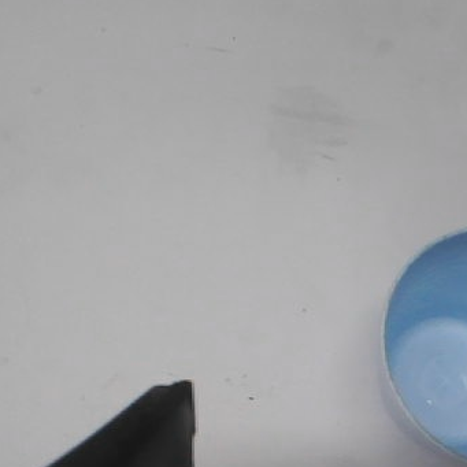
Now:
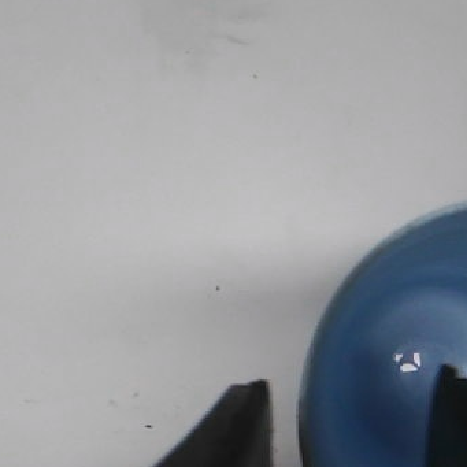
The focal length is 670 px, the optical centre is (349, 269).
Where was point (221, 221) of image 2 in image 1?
[310, 266]
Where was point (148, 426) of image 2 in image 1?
[250, 398]
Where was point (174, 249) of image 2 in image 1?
[278, 282]
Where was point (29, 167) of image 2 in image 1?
[189, 224]
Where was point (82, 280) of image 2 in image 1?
[216, 297]
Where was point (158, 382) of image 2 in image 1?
[260, 369]
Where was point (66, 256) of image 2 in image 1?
[207, 281]
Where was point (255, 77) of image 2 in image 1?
[338, 179]
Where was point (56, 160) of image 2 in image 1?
[207, 221]
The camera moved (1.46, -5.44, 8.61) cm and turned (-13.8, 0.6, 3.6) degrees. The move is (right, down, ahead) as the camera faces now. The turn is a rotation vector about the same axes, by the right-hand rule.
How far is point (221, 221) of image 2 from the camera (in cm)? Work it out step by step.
In image 1: (310, 266)
Lens distortion: small
With the camera's turn undone = (310, 266) rotated by (13.8, -0.6, -3.6) degrees = (296, 104)
Disparity in y = 104 - 221 = -117 px
Pixels from centre = 104 - 269 = -165 px
Depth = (focal length * move down - pixels from centre * move ahead) / disparity = (670 * (-5.44) - (-165) * 8.61) / (-117) = (-3644.8 - (-1420.65)) / (-117) = -2224.15 / (-117) = 19.0 cm
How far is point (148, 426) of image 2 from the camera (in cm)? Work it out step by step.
In image 1: (250, 398)
Lens distortion: small
With the camera's turn undone = (250, 398) rotated by (13.8, -0.6, -3.6) degrees = (248, 241)
Disparity in y = 241 - 426 = -185 px
Pixels from centre = 241 - 269 = -28 px
Depth = (focal length * move down - pixels from centre * move ahead) / disparity = (670 * (-5.44) - (-28) * 8.61) / (-185) = (-3644.8 - (-241.08)) / (-185) = -3403.72 / (-185) = 18.4 cm
